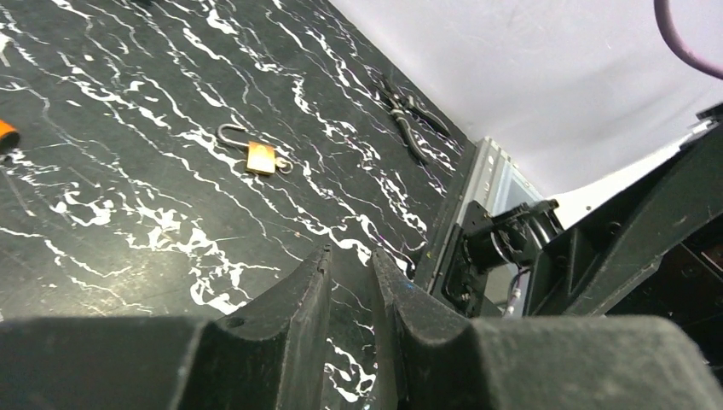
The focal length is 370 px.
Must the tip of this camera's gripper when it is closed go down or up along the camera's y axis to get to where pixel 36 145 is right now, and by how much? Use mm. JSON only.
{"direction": "up", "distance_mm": 72}

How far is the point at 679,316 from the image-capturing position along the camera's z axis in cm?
15.5

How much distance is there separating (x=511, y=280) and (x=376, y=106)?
0.36m

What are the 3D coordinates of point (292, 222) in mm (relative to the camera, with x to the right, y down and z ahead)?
(-72, 16, 426)

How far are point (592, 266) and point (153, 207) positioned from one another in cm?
35.2

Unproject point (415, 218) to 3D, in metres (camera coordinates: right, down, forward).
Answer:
(0.090, 0.014, 0.544)

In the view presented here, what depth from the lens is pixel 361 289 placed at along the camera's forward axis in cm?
44.3

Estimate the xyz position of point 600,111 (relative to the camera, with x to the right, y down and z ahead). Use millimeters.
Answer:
(424, -167, 628)

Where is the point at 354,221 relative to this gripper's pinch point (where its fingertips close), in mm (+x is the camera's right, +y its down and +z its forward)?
(2, -1, 329)

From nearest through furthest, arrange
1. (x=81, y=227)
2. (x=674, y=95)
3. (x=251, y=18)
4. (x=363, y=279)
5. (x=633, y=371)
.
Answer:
(x=633, y=371) → (x=81, y=227) → (x=363, y=279) → (x=251, y=18) → (x=674, y=95)

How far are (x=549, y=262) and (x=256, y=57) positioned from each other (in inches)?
18.16

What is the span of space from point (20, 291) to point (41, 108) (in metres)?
0.17

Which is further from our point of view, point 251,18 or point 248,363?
point 251,18

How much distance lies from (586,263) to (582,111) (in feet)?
2.00

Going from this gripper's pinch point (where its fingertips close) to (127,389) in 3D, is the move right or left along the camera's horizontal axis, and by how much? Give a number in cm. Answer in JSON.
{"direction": "left", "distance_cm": 1.7}

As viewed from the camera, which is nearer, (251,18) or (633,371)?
(633,371)

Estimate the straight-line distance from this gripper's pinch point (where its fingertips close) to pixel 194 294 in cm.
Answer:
24.6

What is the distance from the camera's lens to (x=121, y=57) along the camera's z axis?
0.39 meters

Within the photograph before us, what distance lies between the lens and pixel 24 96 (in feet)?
1.07

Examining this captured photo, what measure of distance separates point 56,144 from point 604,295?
0.41m

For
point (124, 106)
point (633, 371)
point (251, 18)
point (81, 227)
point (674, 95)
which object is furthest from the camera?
point (674, 95)

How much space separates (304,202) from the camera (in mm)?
447

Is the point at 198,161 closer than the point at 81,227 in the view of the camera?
No

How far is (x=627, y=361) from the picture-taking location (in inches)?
1.25

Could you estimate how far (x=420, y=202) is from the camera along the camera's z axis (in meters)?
0.57

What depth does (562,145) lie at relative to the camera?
2.292ft

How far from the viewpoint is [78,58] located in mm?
366
